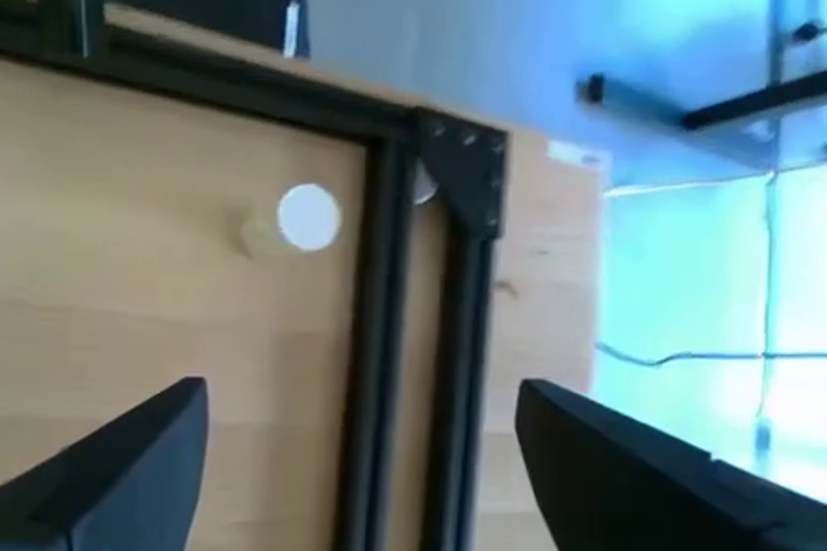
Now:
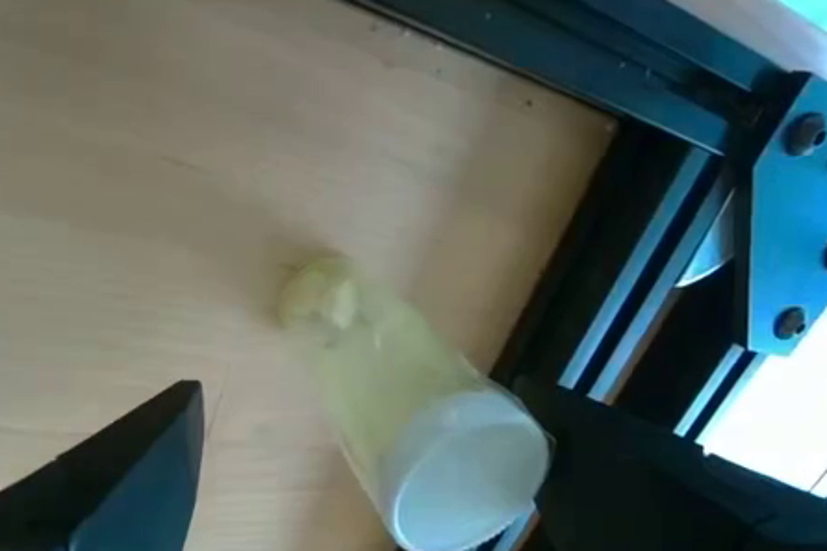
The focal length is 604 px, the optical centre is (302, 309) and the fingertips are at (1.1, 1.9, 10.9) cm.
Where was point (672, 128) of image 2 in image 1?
[375, 134]
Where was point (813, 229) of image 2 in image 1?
[468, 168]
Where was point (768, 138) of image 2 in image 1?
[420, 133]
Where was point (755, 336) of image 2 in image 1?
[473, 224]
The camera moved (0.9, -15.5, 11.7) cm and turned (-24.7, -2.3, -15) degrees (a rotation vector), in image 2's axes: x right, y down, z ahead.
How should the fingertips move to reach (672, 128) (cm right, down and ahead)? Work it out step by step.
Match in image 1: (375, 134)
Lens distortion: small
Without the rotation = (375, 134) rotated by (24.7, 2.3, 15) degrees = (517, -173)
Parallax in y = -173 - 128 = -301 px
Pixels from centre = -173 - 309 = -482 px
Depth = (focal length * move down - pixels from centre * move ahead) / parallax = (604 * (-15.5) - (-482) * 11.7) / (-301) = (-9362 - (-5639.4)) / (-301) = -3722.6 / (-301) = 12.4 cm
Right of the camera = (x - centre x) * depth / focal length = (672 - 302) * 12.4 / 604 = 7.6 cm
Down from the camera = (y - centre y) * depth / focal length = (128 - 309) * 12.4 / 604 = -3.7 cm
Offset = (right, down, depth) - fingertips = (7.6, -3.7, 12.4) - (1.1, 1.9, 10.9) = (6.5, -5.6, 1.5) cm
Is that point where the fingertips would close? no
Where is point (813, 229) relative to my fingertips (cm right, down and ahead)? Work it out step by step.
Match in image 1: (468, 168)
Lens distortion: small
Without the rotation = (468, 168) rotated by (24.7, 2.3, 15) degrees = (610, -92)
Parallax in y = -92 - 229 = -321 px
Pixels from centre = -92 - 309 = -401 px
Depth = (focal length * move down - pixels from centre * move ahead) / parallax = (604 * (-15.5) - (-401) * 11.7) / (-321) = (-9362 - (-4691.7)) / (-321) = -4670.3 / (-321) = 14.5 cm
Right of the camera ~ 12.5 cm
Down from the camera ~ -1.9 cm
Offset = (right, down, depth) - fingertips = (12.5, -1.9, 14.5) - (1.1, 1.9, 10.9) = (11.4, -3.8, 3.6) cm
Is that point where the fingertips would close? no
